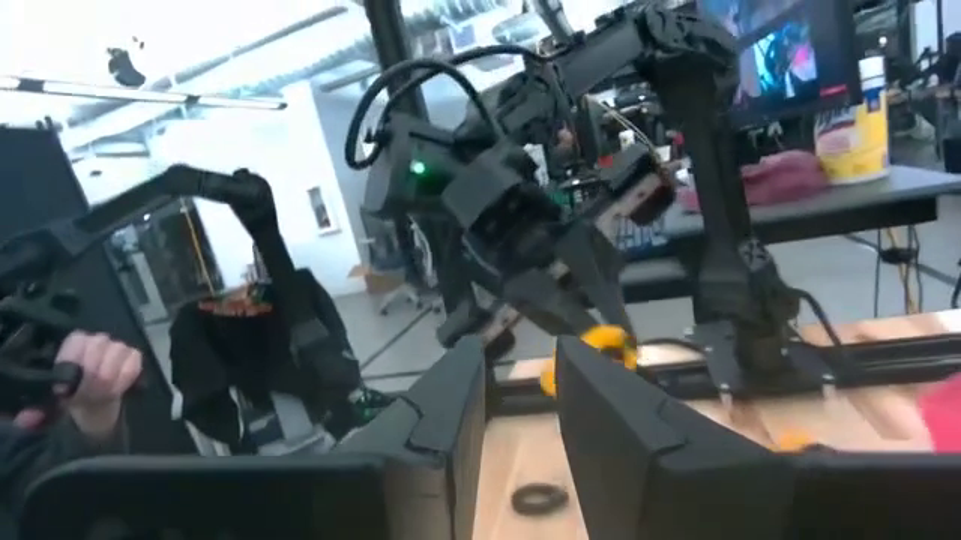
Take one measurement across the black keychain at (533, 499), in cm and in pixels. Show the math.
Real size: about 5.9 cm
Endpoints: (511, 499), (568, 499)
Size in the image = 568 - 511 = 57 px
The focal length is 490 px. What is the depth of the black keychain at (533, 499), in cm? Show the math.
Depth = focal length * real size / size in the image = 490 * 5.9 / 57 = 50.7 cm
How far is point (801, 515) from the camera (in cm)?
3.8
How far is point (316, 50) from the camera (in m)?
4.710
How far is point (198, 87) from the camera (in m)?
4.679
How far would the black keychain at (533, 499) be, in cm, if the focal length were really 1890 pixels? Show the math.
Depth = focal length * real size / size in the image = 1890 * 5.9 / 57 = 195.6 cm
